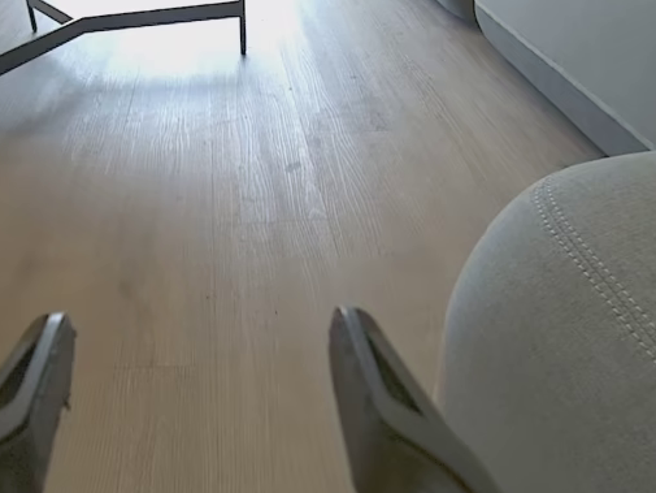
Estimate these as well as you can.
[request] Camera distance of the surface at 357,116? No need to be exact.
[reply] Depth: 127 centimetres.
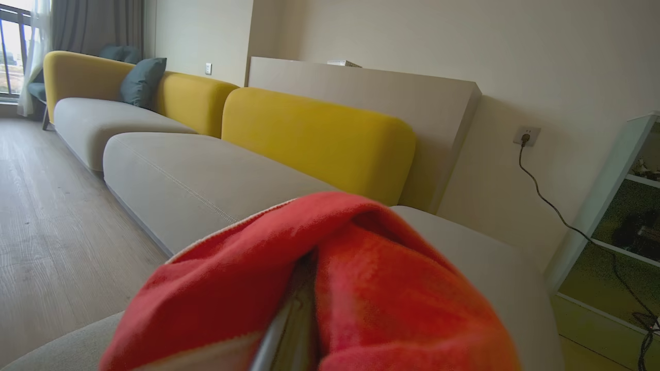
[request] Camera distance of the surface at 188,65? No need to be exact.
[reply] Depth: 216 centimetres.
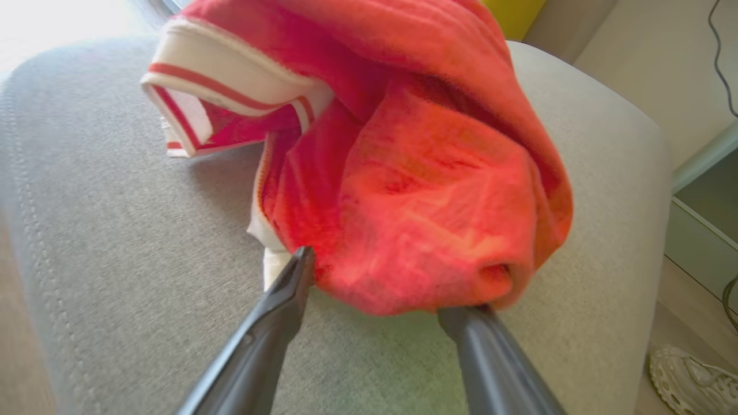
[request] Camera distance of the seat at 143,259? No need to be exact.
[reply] Depth: 13 centimetres.
